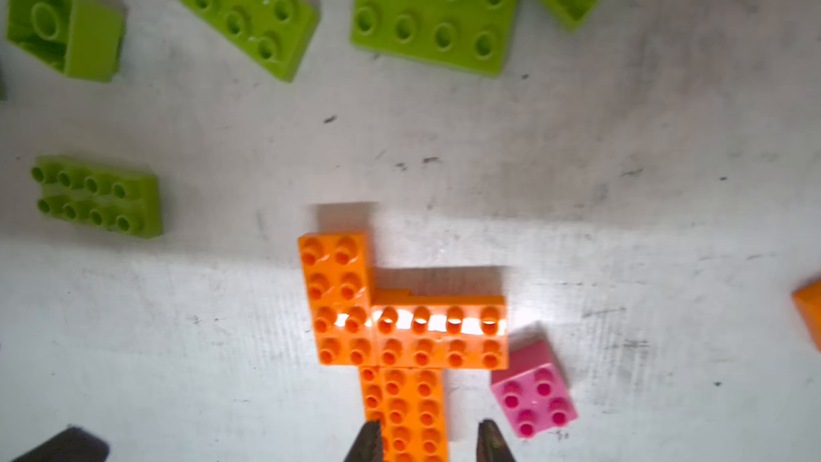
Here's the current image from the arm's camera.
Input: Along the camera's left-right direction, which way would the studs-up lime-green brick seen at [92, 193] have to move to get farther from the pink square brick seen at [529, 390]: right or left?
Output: Left
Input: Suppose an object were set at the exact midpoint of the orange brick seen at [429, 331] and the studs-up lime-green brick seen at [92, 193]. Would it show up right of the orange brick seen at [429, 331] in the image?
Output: No
